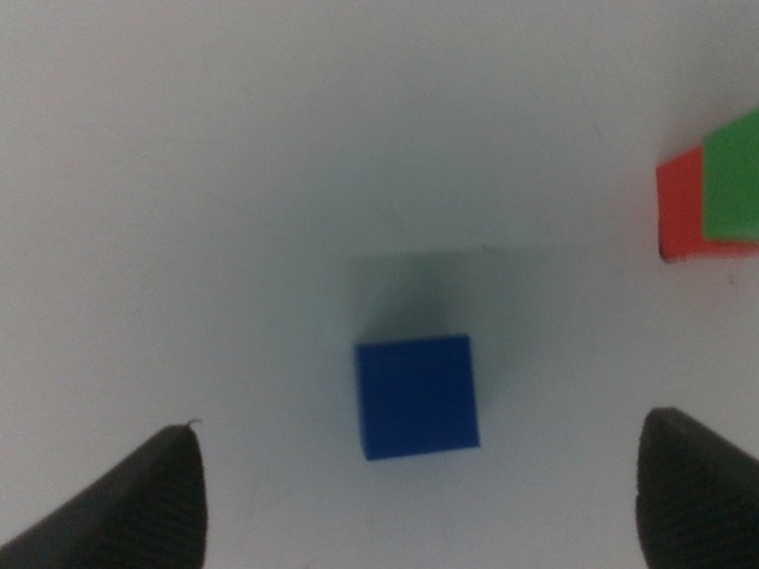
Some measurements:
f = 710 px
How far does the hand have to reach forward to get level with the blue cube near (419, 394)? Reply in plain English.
The remaining forward travel before the fingers are even with the blue cube near (419, 394) is 16 centimeters.
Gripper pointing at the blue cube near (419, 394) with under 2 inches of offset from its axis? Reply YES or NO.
NO
